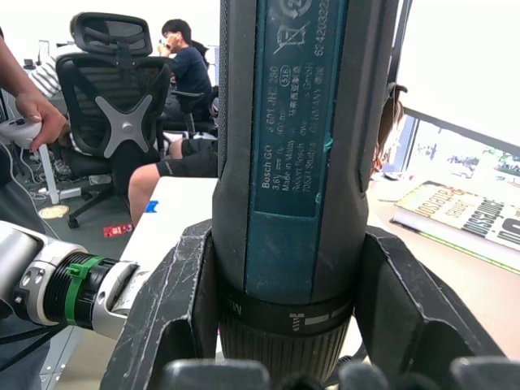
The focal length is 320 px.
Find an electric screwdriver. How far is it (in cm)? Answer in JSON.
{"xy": [304, 64], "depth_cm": 5.8}
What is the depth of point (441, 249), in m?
0.46
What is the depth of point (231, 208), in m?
0.07
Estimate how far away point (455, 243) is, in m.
0.47
